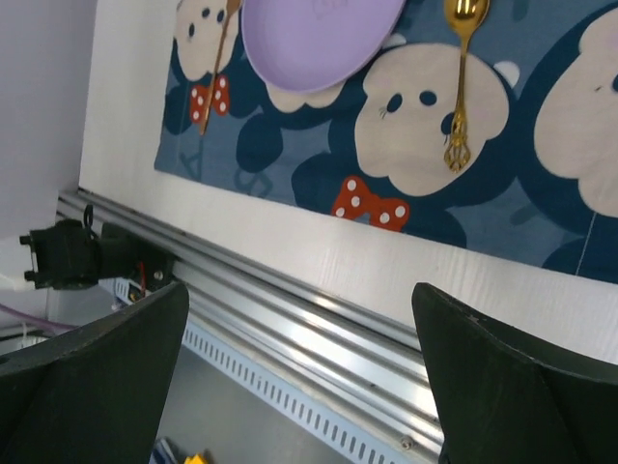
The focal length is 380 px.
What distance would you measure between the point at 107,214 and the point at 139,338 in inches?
25.20

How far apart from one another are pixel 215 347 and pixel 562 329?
0.390 metres

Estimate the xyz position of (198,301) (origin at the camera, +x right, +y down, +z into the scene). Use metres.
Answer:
(-0.152, 0.091, 0.521)

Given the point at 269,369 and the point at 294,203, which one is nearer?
the point at 294,203

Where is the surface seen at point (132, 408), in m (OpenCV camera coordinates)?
(-0.047, 0.046, 0.101)

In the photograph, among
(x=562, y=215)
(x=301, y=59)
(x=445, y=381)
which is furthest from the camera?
(x=301, y=59)

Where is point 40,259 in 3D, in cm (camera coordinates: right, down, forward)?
(-34.4, 3.1, 47.9)

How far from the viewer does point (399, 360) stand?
35.4 cm

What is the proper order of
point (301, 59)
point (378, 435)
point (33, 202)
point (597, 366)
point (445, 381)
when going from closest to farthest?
point (597, 366) → point (445, 381) → point (378, 435) → point (301, 59) → point (33, 202)

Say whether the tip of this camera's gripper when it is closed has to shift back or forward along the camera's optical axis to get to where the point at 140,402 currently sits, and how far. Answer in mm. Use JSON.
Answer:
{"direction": "back", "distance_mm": 44}

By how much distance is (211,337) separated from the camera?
504 millimetres

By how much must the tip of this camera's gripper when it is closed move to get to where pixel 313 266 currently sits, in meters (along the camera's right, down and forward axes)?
(0.009, 0.013, 0.261)

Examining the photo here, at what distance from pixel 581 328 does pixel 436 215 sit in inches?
5.27

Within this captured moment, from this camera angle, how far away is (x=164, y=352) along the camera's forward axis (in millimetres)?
124

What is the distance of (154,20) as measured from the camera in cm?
56.6

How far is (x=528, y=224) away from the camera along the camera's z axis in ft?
0.938

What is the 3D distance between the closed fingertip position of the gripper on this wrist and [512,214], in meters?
0.219

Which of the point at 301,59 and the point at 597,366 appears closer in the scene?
the point at 597,366

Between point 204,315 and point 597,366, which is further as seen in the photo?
point 204,315

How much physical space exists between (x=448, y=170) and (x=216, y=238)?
30.5 cm

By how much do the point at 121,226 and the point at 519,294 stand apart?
1.946 feet

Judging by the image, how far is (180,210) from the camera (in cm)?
54.3

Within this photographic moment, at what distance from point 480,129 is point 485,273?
0.117m

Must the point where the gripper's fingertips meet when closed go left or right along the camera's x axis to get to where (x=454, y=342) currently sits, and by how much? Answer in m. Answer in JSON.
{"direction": "right", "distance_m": 0.046}

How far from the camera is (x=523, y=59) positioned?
0.285 meters

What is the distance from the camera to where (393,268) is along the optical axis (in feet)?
1.167

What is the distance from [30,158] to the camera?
71.8 centimetres
